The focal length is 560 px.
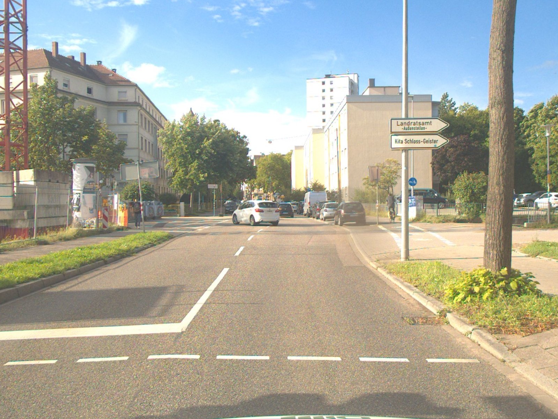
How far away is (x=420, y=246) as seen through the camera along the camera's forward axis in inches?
696

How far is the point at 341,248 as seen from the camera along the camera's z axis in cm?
1744

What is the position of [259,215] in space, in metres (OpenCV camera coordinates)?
(-1.22, 0.38, 35.12)

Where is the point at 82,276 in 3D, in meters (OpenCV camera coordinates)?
(-4.54, 1.47, 13.23)

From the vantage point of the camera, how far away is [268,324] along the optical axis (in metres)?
7.22

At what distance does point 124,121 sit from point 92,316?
74.6 m

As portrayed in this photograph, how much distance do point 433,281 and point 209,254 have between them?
862 centimetres

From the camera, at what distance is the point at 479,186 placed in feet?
112

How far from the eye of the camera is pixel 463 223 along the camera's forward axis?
3110 cm

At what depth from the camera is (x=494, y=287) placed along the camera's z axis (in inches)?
297

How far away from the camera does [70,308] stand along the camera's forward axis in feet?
29.4

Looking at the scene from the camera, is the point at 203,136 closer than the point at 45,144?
No

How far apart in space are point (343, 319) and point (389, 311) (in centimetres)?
102

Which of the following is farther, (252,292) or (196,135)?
(196,135)

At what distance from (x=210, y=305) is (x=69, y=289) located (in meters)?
4.00

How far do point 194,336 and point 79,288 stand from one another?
5427 mm

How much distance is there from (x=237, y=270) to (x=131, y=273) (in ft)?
8.38

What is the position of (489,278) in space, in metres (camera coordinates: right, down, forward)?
(2.89, 0.90, 7.68)

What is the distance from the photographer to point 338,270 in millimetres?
12791

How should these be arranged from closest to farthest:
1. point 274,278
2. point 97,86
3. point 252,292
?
point 252,292 → point 274,278 → point 97,86

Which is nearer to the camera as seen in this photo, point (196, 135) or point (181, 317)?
point (181, 317)

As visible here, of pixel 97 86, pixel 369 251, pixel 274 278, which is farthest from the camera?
pixel 97 86

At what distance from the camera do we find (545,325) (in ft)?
20.8
